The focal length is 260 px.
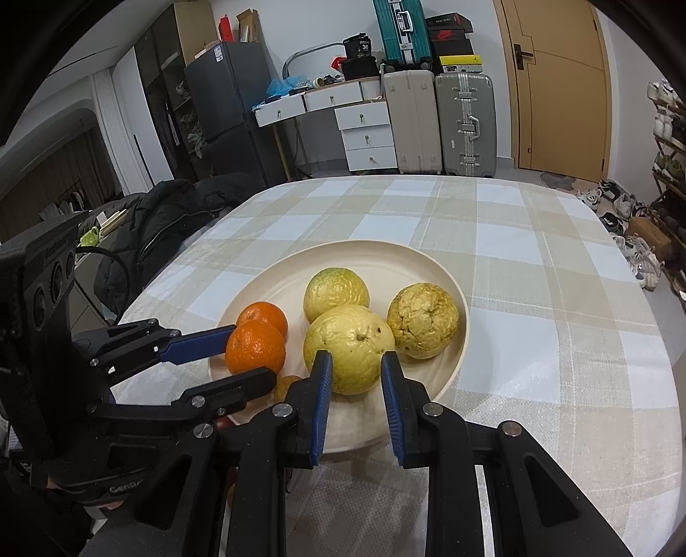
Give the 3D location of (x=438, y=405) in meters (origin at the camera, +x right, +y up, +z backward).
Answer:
(0.028, -0.036, -0.079)

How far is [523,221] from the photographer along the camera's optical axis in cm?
29.4

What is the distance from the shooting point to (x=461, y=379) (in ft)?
0.54

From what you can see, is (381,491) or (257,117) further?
(257,117)

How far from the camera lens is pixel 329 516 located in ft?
0.37

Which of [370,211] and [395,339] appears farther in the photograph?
[370,211]

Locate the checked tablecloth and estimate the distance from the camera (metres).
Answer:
[536, 300], 0.197 metres

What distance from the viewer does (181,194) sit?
73.6 centimetres

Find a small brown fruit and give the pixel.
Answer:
[287, 385]

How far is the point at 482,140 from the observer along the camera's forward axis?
1.05 m

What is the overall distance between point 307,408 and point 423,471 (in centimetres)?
9.7

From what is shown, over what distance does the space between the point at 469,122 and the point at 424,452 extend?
1444 millimetres

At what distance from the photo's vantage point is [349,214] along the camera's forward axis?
0.39 metres

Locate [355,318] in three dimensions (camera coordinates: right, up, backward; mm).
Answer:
(0, -12, -146)

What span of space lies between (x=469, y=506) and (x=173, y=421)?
0.12 metres

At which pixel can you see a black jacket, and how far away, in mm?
[171, 223], 656 mm

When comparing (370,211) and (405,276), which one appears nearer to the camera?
(405,276)

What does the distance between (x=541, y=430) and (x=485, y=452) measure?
10.6 centimetres

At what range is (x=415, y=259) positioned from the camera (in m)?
0.23

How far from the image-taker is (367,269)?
0.25 meters
